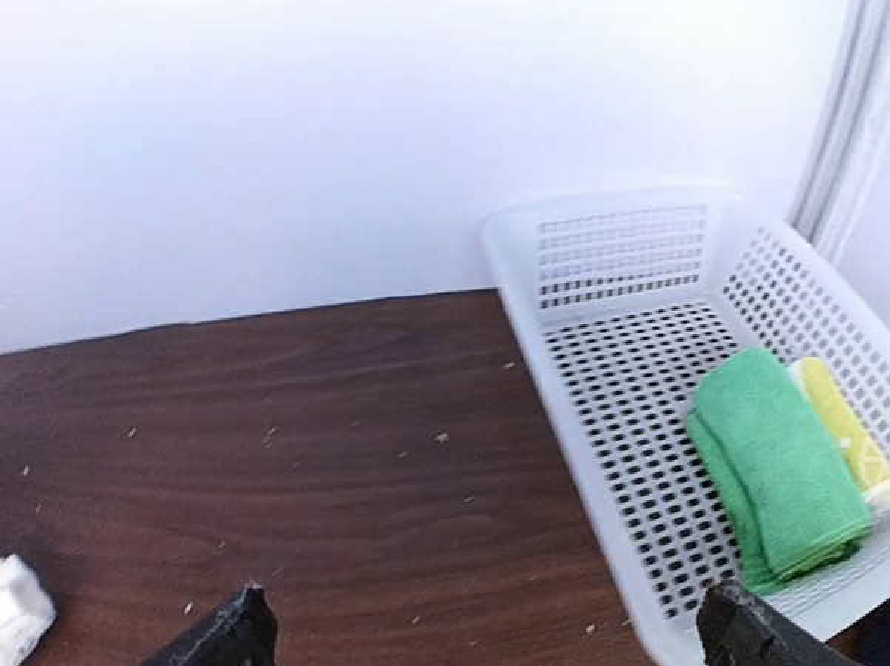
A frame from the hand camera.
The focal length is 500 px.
the green terry towel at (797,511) side relative to gripper (left/right): right
axial distance tip to the green terry towel: 5.0in
